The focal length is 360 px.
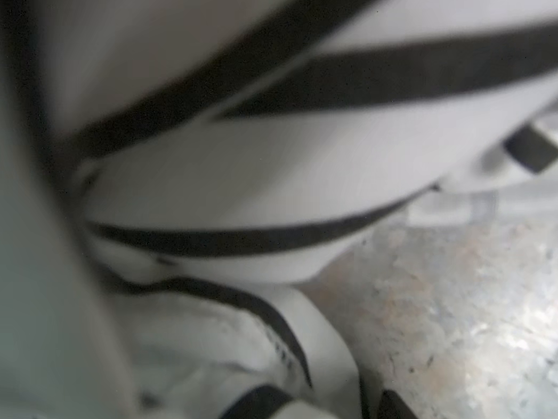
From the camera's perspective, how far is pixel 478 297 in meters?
0.090

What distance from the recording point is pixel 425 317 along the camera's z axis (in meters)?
0.094

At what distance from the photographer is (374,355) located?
0.325ft

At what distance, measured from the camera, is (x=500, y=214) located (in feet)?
0.275

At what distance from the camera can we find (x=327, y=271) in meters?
0.099

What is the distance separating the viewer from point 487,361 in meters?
0.092

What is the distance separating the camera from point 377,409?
0.314ft

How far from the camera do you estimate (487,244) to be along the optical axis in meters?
0.087
